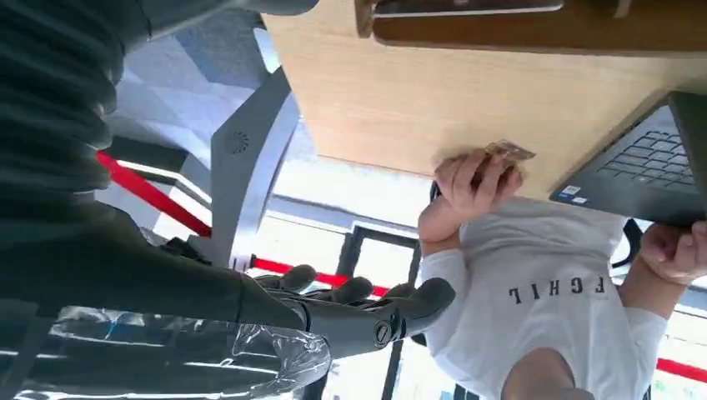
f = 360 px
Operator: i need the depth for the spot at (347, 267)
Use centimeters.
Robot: 394.7 centimeters
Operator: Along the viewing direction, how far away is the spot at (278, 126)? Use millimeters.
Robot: 1406 millimeters
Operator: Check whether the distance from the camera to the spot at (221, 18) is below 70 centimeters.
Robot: nope
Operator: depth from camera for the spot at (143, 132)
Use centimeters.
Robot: 297.9 centimeters
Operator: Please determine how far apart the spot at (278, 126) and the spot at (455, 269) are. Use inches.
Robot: 36.2 inches
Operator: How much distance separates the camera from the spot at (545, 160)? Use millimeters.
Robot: 469 millimeters
